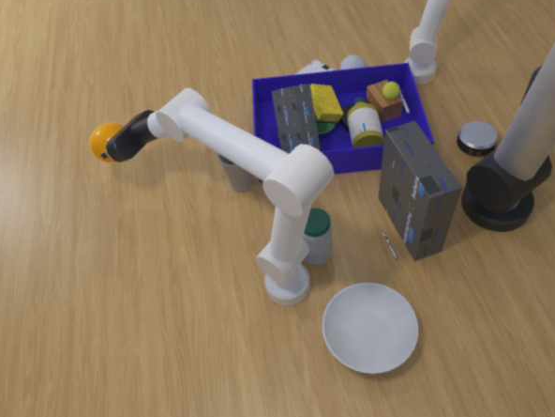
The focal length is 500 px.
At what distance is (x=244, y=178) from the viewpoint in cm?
106.5

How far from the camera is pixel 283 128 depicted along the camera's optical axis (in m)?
1.085

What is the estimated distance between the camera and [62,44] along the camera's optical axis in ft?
4.916

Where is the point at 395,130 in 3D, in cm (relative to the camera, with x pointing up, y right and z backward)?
(14.1, 21.2, -89.3)

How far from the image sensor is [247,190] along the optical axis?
3.629 ft

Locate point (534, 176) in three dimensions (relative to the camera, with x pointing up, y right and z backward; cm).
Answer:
(5.9, 47.2, -89.9)

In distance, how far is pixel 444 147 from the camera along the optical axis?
3.695ft

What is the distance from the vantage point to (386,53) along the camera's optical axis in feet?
4.391

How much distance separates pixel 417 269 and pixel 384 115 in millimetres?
398

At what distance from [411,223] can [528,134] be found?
0.250m

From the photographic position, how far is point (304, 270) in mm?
940

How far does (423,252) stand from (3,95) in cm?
117.9

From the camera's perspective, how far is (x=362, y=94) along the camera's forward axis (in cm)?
125.0

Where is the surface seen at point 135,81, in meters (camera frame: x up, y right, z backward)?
(0.343, -0.383, -1.368)

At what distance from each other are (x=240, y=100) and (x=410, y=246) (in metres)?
0.593

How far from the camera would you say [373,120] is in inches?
42.71
